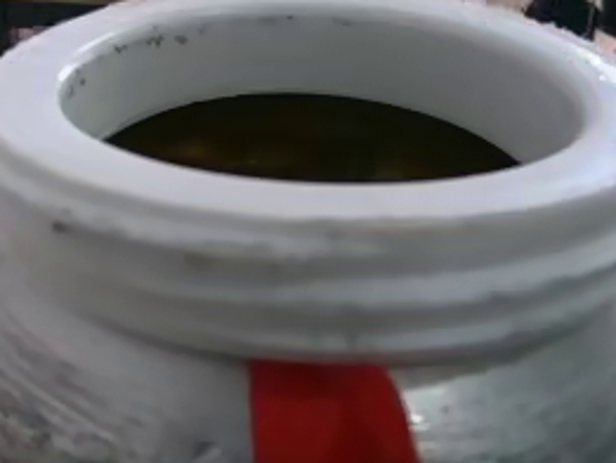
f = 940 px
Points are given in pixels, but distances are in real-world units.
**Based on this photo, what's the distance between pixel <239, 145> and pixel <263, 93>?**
0.4 centimeters.

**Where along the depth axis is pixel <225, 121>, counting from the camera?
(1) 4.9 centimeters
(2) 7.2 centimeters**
(2) 7.2 centimeters

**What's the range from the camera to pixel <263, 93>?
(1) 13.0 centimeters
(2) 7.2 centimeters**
(2) 7.2 centimeters

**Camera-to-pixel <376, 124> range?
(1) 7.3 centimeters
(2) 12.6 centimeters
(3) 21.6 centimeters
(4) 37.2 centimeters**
(1) 7.3 centimeters

